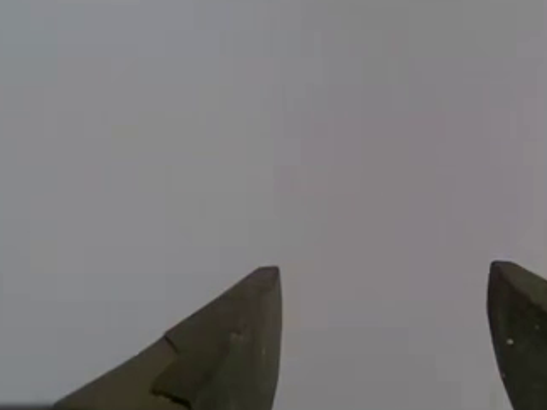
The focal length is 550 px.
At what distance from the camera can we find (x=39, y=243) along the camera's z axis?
7.92 inches

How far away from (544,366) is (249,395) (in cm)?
4.4

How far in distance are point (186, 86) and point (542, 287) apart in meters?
0.164

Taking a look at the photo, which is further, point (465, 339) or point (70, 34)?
point (70, 34)

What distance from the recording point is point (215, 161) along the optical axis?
209 millimetres

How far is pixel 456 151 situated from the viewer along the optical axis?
207 millimetres

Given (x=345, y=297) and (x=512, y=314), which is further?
(x=345, y=297)

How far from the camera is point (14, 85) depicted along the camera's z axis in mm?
221

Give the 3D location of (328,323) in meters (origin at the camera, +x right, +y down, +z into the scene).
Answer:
(0.019, 0.041, 0.189)

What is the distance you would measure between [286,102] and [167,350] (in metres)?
0.157

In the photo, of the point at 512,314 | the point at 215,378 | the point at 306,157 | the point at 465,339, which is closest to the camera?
the point at 215,378

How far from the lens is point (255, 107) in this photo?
0.215 meters

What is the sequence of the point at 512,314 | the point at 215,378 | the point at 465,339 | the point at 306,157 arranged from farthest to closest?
1. the point at 306,157
2. the point at 465,339
3. the point at 512,314
4. the point at 215,378

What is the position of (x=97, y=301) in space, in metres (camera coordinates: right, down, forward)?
(-0.059, 0.033, 0.194)

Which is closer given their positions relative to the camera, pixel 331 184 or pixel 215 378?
pixel 215 378

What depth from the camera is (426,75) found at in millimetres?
217

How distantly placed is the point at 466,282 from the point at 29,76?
184 millimetres

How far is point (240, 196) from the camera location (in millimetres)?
204

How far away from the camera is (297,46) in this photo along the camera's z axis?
0.223 meters

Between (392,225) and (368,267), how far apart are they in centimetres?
1.8

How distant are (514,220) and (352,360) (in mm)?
80

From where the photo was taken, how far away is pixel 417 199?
201 millimetres

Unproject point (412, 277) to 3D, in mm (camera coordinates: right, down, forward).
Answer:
(50, 26, 192)
